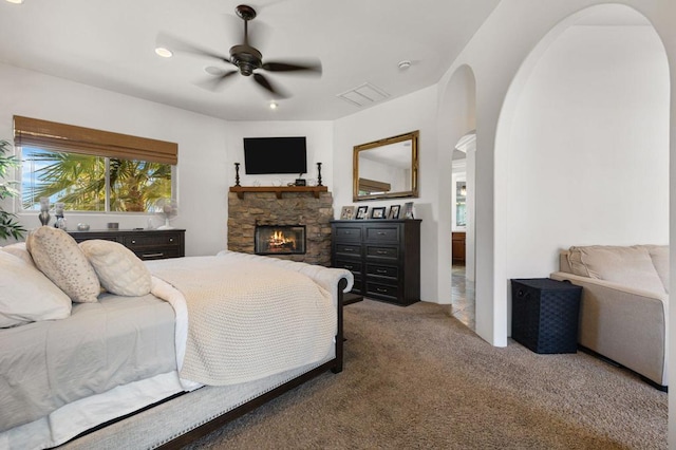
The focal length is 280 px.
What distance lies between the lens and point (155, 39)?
2666 millimetres

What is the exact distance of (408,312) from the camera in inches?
129

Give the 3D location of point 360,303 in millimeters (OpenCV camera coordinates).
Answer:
(294, 1020, 3633)

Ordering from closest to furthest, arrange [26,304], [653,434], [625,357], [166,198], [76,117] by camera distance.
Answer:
[26,304] < [653,434] < [625,357] < [76,117] < [166,198]

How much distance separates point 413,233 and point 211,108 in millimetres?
3529

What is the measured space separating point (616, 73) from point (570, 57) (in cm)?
47

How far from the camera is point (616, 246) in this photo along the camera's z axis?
2.50 meters

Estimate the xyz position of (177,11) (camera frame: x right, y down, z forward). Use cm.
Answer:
(-131, -175, 230)

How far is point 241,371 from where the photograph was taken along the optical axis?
1358 millimetres

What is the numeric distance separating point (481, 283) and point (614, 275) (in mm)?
982

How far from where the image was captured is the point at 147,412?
3.85ft

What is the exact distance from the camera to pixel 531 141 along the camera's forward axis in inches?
99.8

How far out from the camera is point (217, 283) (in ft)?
5.19

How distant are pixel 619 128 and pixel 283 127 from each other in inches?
167

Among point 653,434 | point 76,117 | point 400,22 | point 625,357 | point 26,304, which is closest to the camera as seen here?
point 26,304

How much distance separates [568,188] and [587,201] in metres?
0.22

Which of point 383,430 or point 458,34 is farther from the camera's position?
point 458,34

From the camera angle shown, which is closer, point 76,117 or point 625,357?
point 625,357

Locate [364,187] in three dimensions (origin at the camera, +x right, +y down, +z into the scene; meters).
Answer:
(0.42, -0.59, 4.42)

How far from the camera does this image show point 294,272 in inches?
78.3

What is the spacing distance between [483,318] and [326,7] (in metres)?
2.95

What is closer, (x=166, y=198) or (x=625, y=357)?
(x=625, y=357)

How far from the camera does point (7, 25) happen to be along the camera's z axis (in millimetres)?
2457
